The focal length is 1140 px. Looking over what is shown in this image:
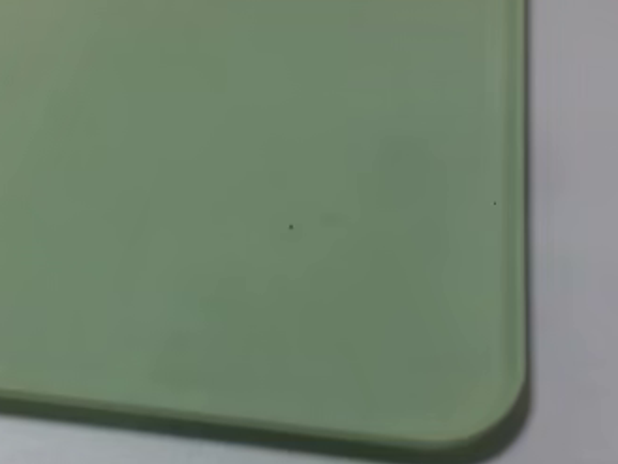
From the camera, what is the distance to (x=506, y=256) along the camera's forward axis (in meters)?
0.434

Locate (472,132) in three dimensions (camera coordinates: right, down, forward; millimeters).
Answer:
(66, -40, 470)

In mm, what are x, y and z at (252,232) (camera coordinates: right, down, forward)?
(-21, 0, 436)

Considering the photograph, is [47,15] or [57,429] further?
[47,15]

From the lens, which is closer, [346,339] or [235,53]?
[346,339]

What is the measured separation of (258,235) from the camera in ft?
1.428

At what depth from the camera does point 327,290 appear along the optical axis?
0.422 metres

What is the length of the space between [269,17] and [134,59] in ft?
0.207

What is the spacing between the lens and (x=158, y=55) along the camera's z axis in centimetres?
48.8

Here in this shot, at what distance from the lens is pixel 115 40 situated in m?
0.493

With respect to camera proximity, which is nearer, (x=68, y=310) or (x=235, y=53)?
(x=68, y=310)

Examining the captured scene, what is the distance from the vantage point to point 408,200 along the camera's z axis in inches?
17.64

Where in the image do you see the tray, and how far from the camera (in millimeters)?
[190, 130], 464 millimeters

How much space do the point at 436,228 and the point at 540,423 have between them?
8.5 cm

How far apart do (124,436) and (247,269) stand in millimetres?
80

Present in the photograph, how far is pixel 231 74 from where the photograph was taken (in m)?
0.483

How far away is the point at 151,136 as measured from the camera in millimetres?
462

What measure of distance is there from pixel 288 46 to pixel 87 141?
0.323 feet
